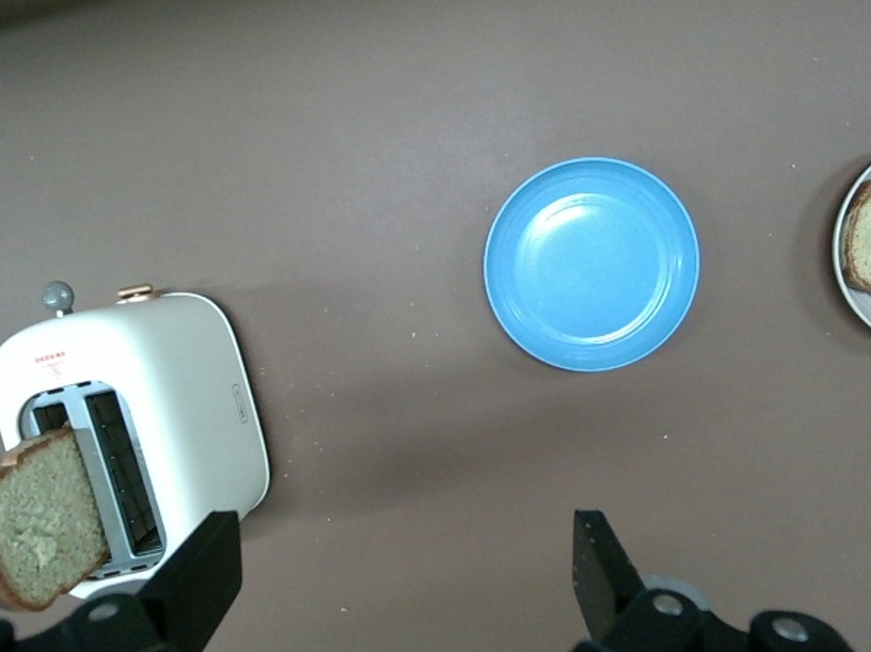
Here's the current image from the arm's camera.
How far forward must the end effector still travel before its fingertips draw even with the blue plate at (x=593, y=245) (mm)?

379 millimetres

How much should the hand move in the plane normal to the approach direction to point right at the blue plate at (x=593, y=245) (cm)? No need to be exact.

right by 15 centimetres and up by 9 centimetres

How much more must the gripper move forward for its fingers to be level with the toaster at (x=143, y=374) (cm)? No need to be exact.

25 centimetres

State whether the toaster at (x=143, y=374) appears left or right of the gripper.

left

